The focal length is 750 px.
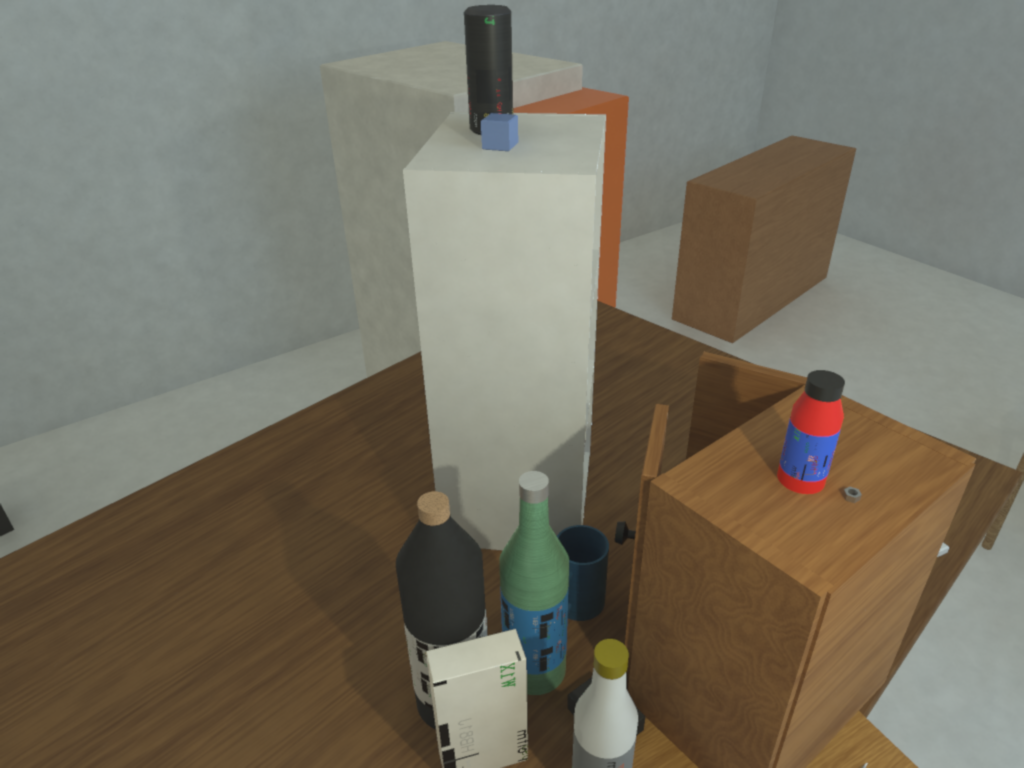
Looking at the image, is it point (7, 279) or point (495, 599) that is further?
point (7, 279)

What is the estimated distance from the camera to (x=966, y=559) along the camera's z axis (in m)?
1.05

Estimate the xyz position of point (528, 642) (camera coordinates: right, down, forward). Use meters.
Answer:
(0.018, 0.288, 0.838)

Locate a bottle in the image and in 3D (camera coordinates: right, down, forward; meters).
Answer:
[438, 591], at (-0.071, 0.200, 0.725)

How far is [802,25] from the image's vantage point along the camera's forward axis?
4.03 m

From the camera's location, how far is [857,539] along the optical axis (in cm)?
63.2

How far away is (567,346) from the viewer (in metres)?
0.88

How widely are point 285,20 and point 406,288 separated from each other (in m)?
1.18

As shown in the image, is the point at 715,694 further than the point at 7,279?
No

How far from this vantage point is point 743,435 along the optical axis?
752 mm

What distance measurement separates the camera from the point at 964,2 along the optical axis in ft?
11.05

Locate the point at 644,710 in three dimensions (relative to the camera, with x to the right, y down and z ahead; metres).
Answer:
(0.151, 0.373, 0.862)

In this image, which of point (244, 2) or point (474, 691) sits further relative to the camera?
point (244, 2)

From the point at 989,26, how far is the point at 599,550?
3553mm

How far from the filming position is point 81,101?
245.0 cm

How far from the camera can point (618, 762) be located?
0.71 meters

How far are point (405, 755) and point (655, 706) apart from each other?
282 mm

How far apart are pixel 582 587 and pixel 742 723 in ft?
0.88
